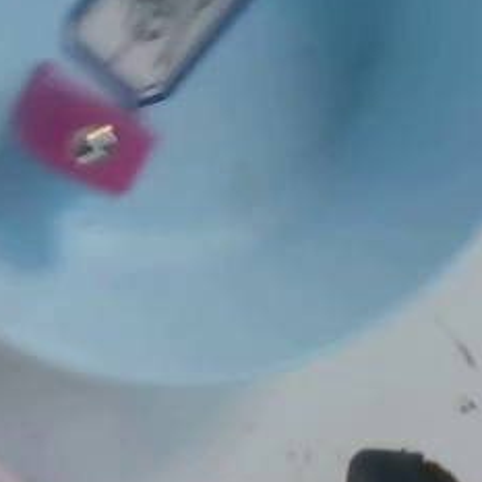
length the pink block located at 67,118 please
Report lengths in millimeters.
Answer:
It's about 25 mm long.
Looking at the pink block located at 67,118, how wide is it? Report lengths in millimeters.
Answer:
The pink block located at 67,118: about 15 mm.
